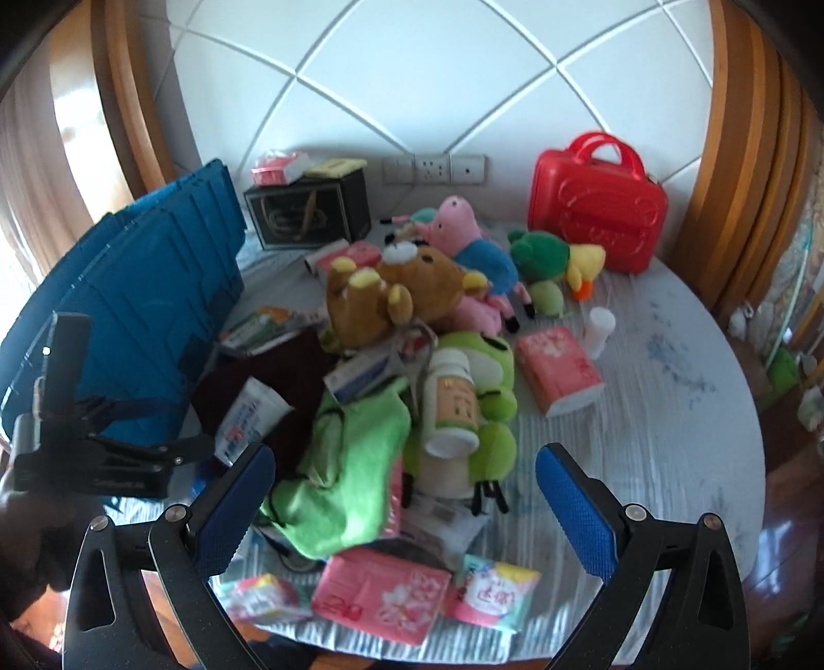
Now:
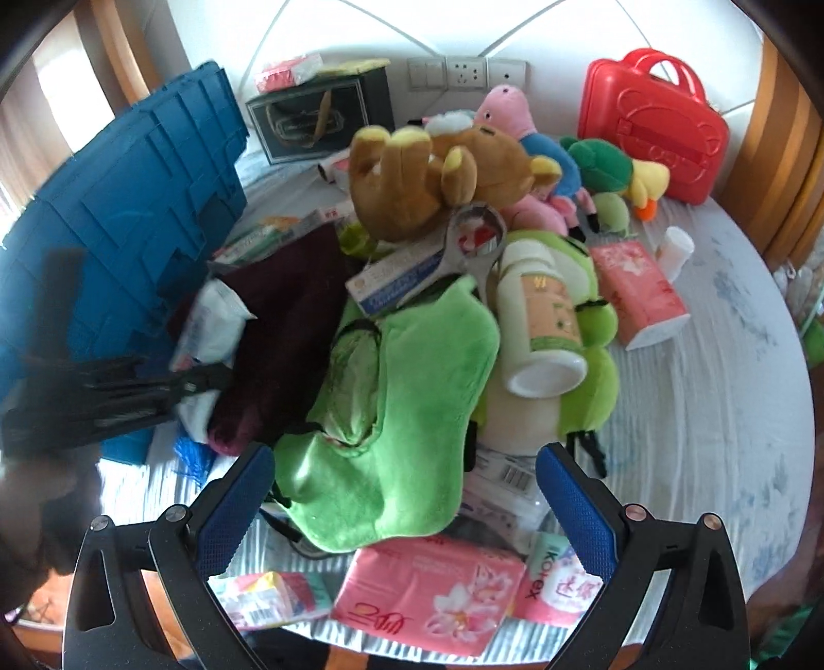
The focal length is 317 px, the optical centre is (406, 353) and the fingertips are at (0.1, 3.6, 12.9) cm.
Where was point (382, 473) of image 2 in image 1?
[346, 504]
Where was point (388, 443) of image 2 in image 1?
[349, 485]
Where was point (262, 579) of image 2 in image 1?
[261, 579]
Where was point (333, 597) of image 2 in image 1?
[312, 596]
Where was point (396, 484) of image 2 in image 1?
[354, 511]
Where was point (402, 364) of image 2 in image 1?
[357, 436]
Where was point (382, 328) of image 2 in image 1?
[346, 412]
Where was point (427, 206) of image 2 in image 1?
[378, 325]
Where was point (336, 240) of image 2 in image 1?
[317, 341]
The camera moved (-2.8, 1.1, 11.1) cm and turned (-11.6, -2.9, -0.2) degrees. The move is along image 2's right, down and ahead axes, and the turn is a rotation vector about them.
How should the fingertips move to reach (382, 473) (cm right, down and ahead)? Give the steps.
Match in image 1: (346, 504)
Lens distortion: too large to triangulate
Depth ~ 17.9 cm
Right of the camera ~ -1.4 cm
Down from the camera ~ 7.2 cm
Offset = (right, down, depth) - fingertips = (-1.4, 7.2, 17.9) - (0.1, 3.6, 12.9) = (-1.5, 3.6, 5.0) cm
Would the fingertips close on that exact spot? no
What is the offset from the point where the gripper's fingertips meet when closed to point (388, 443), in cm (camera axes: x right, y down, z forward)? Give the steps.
Match in image 1: (349, 485)
Lens distortion: too large to triangulate
Depth ~ 17.4 cm
Right of the camera ~ -1.0 cm
Down from the camera ~ 5.1 cm
Offset = (right, down, depth) - fingertips = (-1.0, 5.1, 17.4) - (0.1, 3.6, 12.9) = (-1.1, 1.5, 4.5) cm
Would the fingertips close on that exact spot? no
